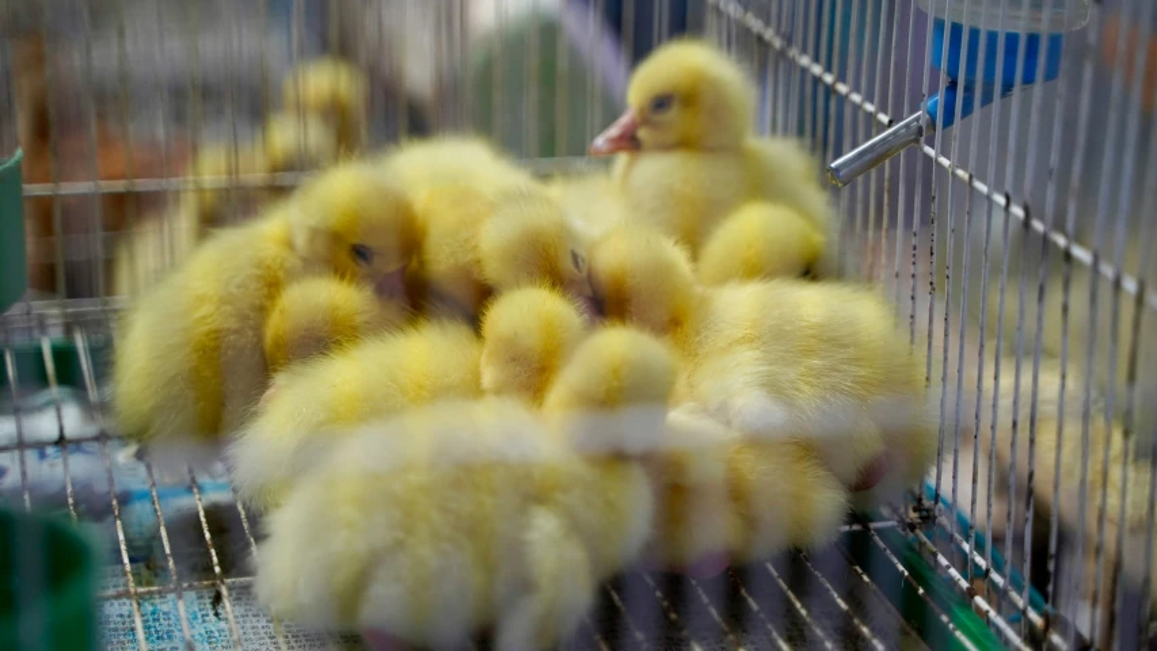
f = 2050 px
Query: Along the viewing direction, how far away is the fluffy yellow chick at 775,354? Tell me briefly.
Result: I'd say 67.0cm.
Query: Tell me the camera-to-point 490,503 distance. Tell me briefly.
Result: I'd estimate 59.1cm.
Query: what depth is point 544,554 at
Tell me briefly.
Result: 59.0cm from the camera.
